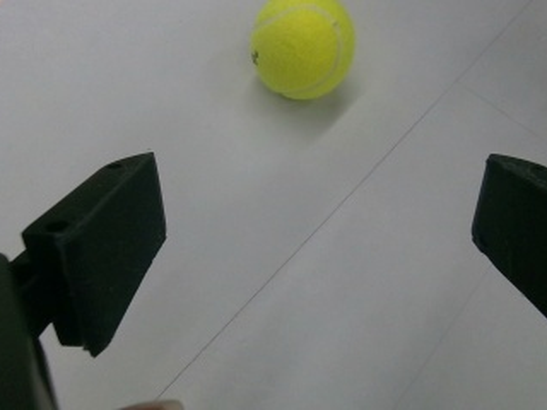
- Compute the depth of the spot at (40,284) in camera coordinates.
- around 2.7 inches
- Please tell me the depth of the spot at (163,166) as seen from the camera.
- around 9.2 inches
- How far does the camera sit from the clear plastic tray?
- clear plastic tray not visible
